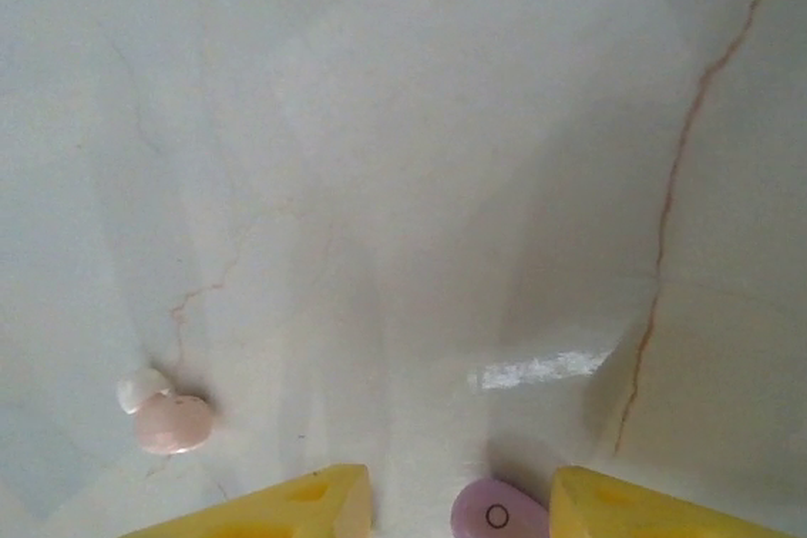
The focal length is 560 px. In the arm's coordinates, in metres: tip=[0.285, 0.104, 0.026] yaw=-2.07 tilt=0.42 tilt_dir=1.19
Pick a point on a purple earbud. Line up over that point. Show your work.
Purple earbud: at (500, 528)
Going straight down, the gripper lands at: (494, 429)
Gap right in the picture ≈ 0.006 m
Gap up in the picture ≈ -0.013 m
Picture right, in the arm's axes = (cos(yaw), sin(yaw)) = (cos(-2.07), sin(-2.07)) = (-0.479, -0.878)
Picture up, in the arm's axes = (-sin(yaw), cos(yaw)) = (0.878, -0.479)
Move = gap right × picture right + gap up × picture up = 0.006 × (-0.479, -0.878) + (-0.013) × (0.878, -0.479) = (-0.014, 0.001) m
Goal = tip + move = (0.285, 0.104) + (-0.014, 0.001) = (0.271, 0.105) m
Length of the move = √((-0.014)² + 0.001²) = 0.014 m
Lined up before moving (within 0.02 m)? 0.014 < 0.02, so yes
